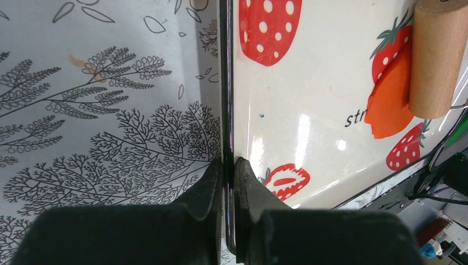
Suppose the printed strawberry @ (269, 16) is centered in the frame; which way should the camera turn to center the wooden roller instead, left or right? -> Right.
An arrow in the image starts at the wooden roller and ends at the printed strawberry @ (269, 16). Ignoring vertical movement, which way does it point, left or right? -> Left.
